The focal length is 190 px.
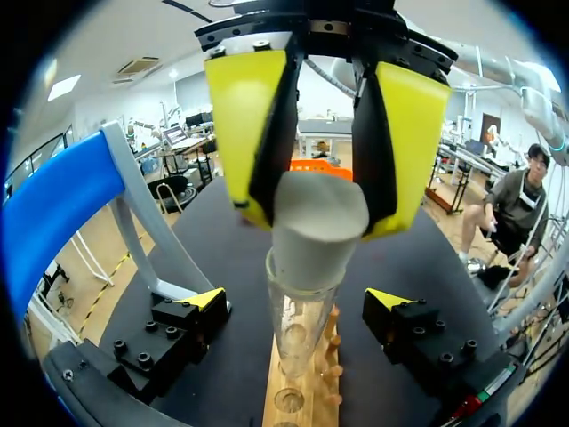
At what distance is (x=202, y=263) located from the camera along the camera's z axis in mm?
317

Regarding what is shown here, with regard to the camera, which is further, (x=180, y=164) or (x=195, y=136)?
(x=180, y=164)

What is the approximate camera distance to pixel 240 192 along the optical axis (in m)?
0.066

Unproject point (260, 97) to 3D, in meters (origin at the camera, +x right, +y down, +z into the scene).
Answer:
(-0.013, -0.050, 0.063)

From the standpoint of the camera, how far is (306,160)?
1.631 feet

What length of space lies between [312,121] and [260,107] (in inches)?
103.22

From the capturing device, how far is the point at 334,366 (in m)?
0.125

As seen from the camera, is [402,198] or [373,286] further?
[373,286]

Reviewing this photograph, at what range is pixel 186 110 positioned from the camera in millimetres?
4462

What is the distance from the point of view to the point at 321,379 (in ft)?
0.504

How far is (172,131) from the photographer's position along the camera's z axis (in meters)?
1.622

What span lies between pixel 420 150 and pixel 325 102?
207.85 inches

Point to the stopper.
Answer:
(316, 233)

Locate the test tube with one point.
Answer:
[301, 334]

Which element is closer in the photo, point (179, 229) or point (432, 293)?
point (432, 293)

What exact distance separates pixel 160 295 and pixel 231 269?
14.4 centimetres

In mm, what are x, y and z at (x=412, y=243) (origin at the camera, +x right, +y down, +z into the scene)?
(252, 45, 344)

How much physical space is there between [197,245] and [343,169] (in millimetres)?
416

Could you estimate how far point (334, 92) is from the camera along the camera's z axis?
4060 mm
